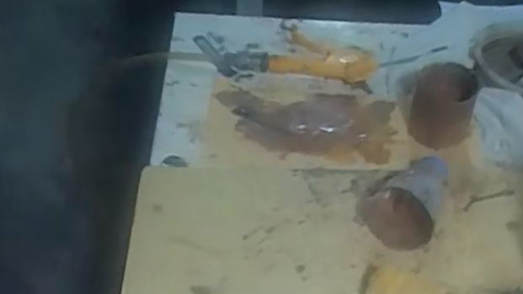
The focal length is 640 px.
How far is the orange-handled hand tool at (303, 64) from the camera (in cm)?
75.8
